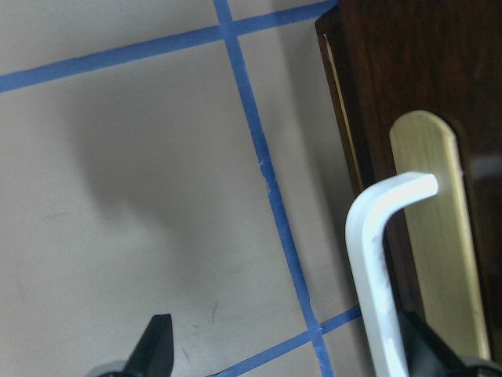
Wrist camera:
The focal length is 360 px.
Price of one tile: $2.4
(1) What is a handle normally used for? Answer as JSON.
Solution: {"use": "gripping to open or close something"}
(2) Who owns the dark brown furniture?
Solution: Can't tell from the photo.
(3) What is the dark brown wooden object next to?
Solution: The tiled surface.
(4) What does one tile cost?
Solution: $2.4
(5) How close are the fingertips to the white bent handle at (x=376, y=260), distance-wise (inches)? Round it.
Solution: 2
